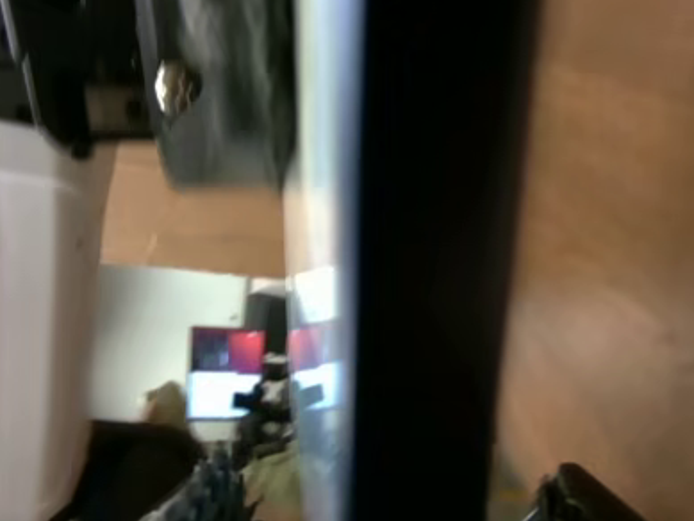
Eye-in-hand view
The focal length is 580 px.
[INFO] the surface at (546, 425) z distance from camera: 0.59 m
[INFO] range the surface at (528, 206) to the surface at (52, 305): 0.56 m
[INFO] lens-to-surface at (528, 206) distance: 0.68 m
